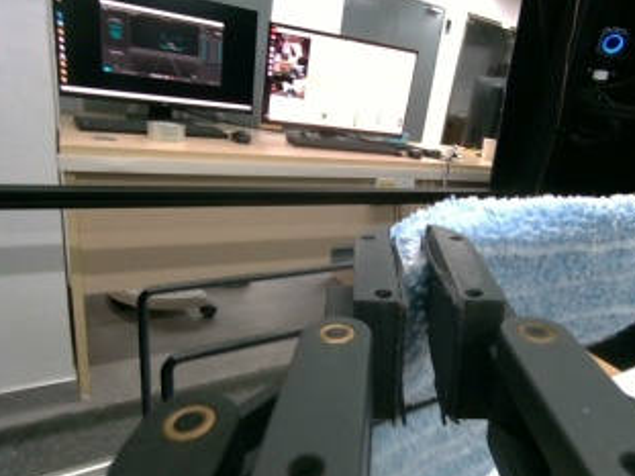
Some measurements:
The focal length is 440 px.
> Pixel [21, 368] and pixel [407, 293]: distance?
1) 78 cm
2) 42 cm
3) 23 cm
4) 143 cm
4) 143 cm
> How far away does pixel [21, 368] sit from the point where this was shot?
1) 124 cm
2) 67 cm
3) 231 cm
1) 124 cm
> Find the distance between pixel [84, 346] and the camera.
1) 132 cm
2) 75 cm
1) 132 cm
